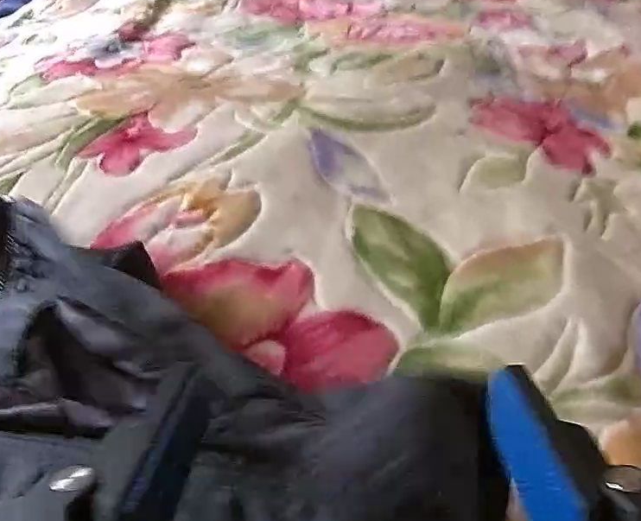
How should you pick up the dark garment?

Pinch a fold and lift gently

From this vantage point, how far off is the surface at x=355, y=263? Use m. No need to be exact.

The depth is 0.28 m.

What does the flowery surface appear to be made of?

Soft quilted fabric

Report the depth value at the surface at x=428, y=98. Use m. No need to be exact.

The depth is 0.42 m.

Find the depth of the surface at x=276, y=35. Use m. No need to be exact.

0.53 m, roughly.

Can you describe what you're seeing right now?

A dark jacket-like garment lies on a cream quilted cover printed with pink flowers and green leaves, with black and blue gripper parts at the bottom edge.

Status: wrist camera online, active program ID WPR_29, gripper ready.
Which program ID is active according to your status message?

WPR_29

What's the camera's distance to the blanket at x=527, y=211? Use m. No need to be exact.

Roughly 0.32 m.

